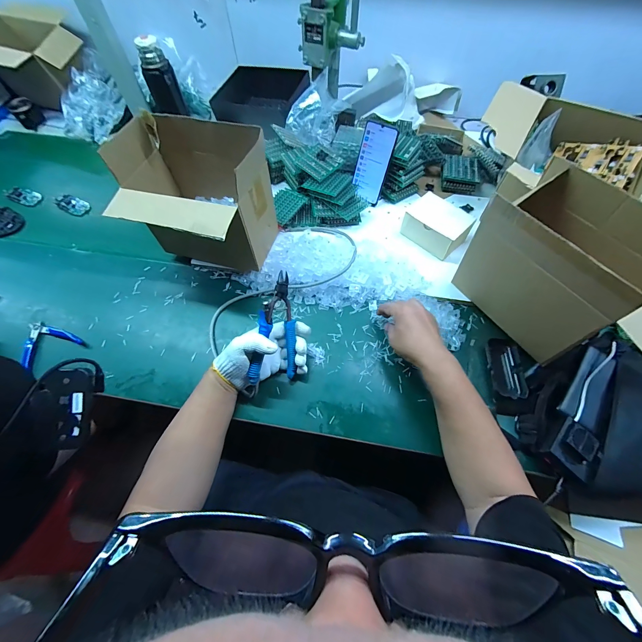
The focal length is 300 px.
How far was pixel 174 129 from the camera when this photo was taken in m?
0.539

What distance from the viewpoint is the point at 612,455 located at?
44.2 centimetres

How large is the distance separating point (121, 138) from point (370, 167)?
48.2cm

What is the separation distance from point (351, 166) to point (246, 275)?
14.13 inches

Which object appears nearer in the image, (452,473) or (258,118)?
(452,473)

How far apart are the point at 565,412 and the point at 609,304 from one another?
21.0 cm

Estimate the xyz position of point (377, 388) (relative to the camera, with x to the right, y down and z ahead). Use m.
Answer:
(0.102, 0.121, 0.543)

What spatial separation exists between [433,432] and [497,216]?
35.1 centimetres

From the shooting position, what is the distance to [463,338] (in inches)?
22.74

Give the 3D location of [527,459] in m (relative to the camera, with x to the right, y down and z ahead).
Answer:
(0.338, 0.227, 0.493)

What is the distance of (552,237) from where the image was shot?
0.394 metres

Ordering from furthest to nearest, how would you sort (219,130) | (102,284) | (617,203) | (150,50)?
(150,50)
(102,284)
(219,130)
(617,203)

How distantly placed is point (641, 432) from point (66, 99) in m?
1.451

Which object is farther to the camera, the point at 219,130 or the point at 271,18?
the point at 271,18

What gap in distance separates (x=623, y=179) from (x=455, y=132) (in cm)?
38.6

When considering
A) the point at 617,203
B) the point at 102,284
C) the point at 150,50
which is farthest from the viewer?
the point at 150,50

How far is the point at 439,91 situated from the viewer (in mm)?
857

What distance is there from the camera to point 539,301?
47.4cm

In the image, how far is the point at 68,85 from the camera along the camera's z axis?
0.830 m

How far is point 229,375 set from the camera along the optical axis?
1.592 feet

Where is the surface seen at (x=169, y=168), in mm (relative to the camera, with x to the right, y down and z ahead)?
(-306, -307, 607)

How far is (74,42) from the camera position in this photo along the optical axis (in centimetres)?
82.8

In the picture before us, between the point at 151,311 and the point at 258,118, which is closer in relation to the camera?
the point at 151,311
